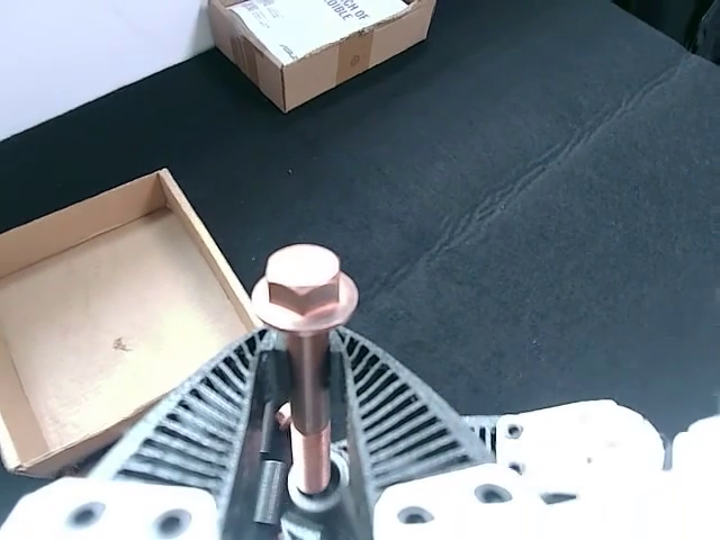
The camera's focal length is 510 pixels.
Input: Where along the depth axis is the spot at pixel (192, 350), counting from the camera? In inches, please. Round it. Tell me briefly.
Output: Estimated at 14 in.
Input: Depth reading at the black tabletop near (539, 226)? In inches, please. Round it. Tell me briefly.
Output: Estimated at 17 in.
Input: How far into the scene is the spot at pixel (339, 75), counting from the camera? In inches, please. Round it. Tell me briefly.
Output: 20 in, roughly.
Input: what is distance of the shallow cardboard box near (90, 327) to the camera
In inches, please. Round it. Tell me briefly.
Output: I'd estimate 14 in.
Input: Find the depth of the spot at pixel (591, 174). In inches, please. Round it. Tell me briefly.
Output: That's 19 in.
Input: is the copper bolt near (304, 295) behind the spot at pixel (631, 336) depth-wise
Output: Nope.
